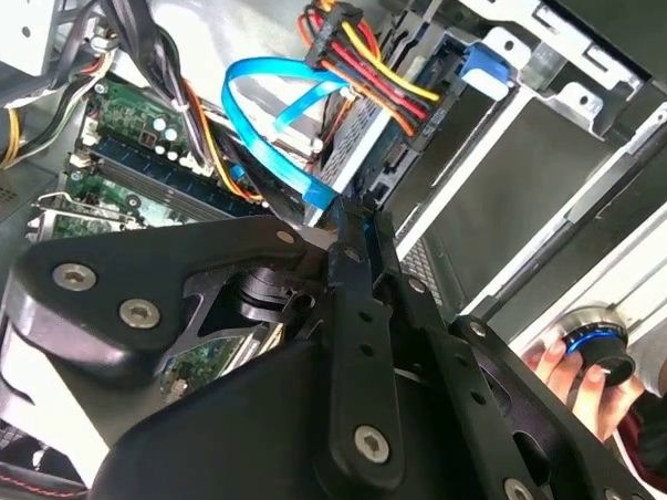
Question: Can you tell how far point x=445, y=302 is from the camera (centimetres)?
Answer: Point x=445, y=302 is at a depth of 25.4 cm.

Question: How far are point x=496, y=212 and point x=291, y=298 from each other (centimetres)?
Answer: The direct distance between point x=496, y=212 and point x=291, y=298 works out to 18.2 cm.

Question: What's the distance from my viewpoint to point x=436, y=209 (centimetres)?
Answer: The distance between the lens and point x=436, y=209 is 18.7 cm.

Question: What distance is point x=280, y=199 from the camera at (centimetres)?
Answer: Seen from the camera, point x=280, y=199 lies at a depth of 26.8 cm.

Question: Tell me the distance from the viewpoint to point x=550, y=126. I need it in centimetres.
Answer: Point x=550, y=126 is at a depth of 23.7 cm.

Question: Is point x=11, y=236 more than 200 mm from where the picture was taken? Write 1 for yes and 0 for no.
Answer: 1

